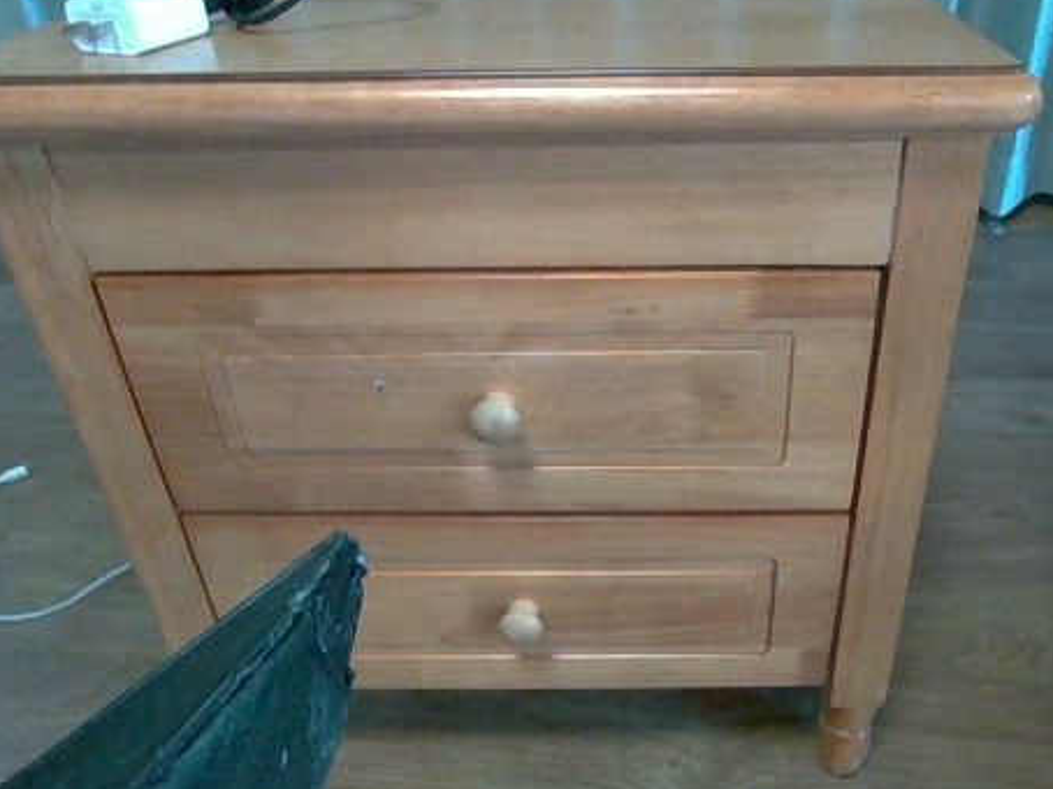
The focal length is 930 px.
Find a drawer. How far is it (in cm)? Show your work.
Location: (708, 388)
Edge pixels: (136, 395), (864, 390)
Apparent size = √((864 − 136)² + (395 − 390)²) = 728 px
True size ≈ 37.4 cm
Depth = focal length × true size / apparent size = 930 × 37.4 / 728 = 47.8 cm
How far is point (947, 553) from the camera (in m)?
0.87
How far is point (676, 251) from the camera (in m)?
0.43
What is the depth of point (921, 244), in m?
0.43
